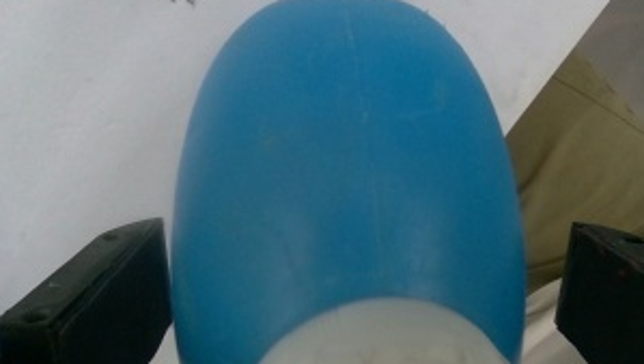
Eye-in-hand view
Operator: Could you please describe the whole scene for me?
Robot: A rounded blue object with a whitish part at the bottom of the view fills the middle of the photo, with a dark gripper finger on either side. Behind it is a plain white surface, and some olive-brown fabric shows on the right.
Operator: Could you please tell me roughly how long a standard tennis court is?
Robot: A standard tennis court is about 23.8 metres (78 feet) long.
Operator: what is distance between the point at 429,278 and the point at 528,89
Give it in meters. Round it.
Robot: 0.18 metres
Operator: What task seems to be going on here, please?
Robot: Positioning a gripper around an object
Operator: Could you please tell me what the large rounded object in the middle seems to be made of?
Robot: It seems to be made of smooth plastic.
